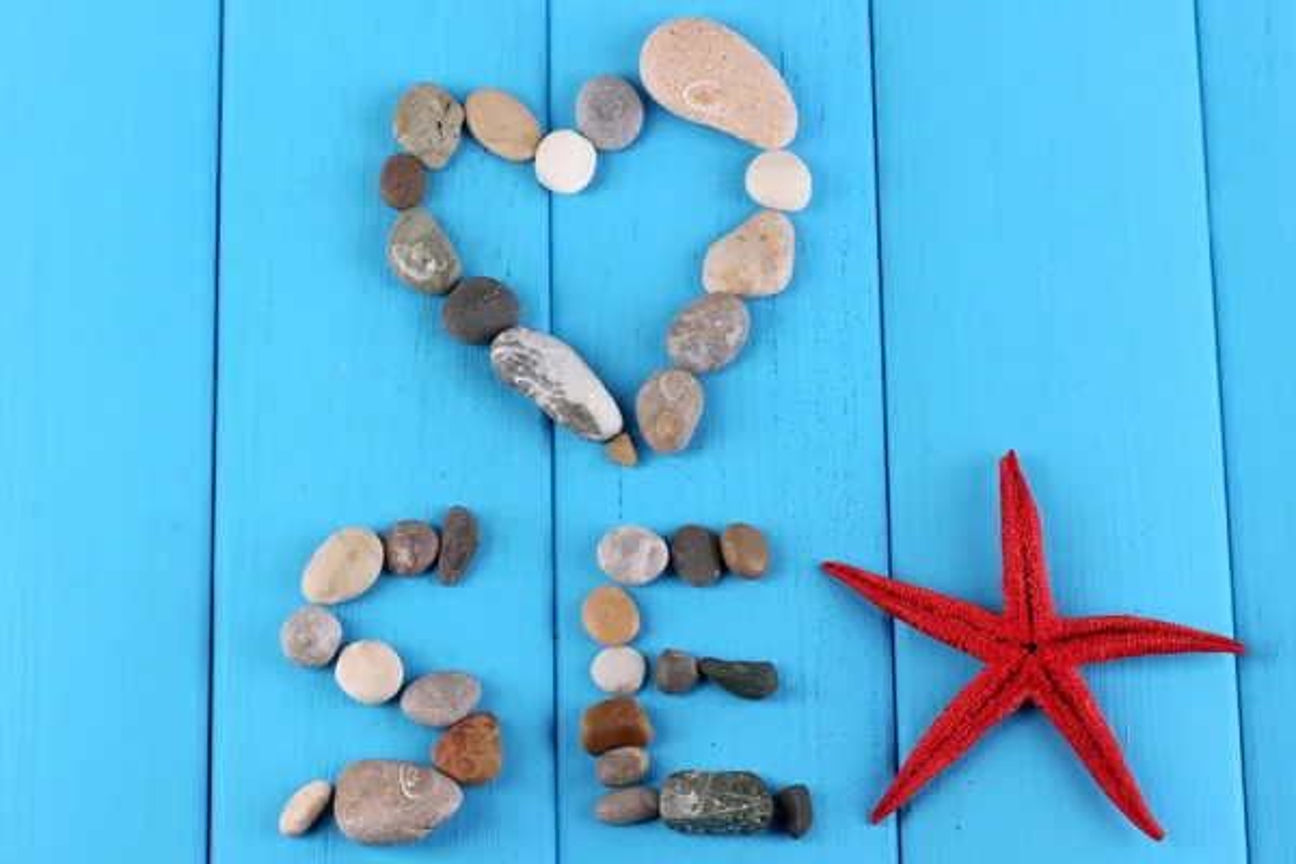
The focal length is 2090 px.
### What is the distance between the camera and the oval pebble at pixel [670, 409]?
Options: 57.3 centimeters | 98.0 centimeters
57.3 centimeters

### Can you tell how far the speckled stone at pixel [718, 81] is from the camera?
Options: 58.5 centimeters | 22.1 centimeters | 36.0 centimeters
58.5 centimeters

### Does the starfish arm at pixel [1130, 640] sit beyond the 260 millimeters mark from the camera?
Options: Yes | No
Yes

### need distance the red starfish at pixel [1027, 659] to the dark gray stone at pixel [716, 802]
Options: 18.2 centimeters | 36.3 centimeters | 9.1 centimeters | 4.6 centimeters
9.1 centimeters

